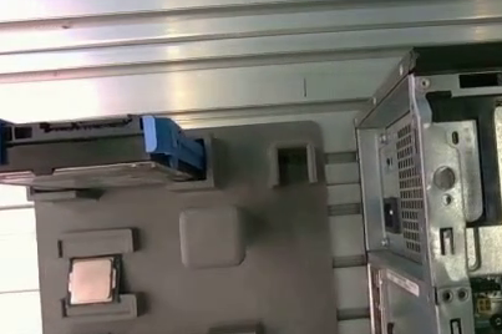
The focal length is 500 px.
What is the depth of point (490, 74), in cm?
21.3
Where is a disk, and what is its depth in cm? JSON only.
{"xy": [74, 148], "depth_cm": 22.1}
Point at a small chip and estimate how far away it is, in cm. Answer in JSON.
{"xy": [91, 281], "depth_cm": 35.4}
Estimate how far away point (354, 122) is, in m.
0.377
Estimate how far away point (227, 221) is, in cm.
23.0
